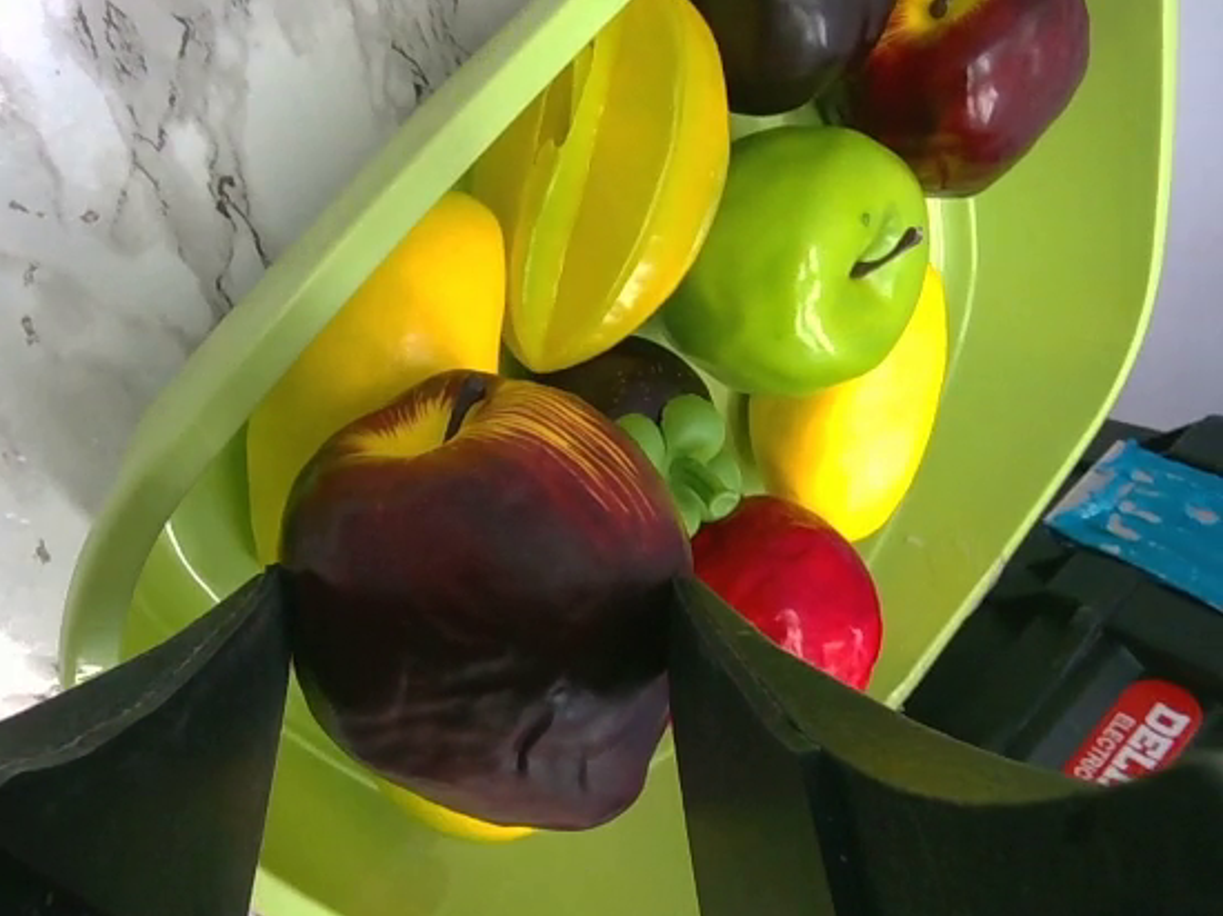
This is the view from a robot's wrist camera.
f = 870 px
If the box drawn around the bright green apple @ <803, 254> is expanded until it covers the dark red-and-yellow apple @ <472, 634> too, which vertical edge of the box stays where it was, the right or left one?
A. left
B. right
B
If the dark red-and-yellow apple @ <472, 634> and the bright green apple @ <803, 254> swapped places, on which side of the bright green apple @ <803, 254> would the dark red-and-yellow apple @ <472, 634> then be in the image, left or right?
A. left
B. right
B
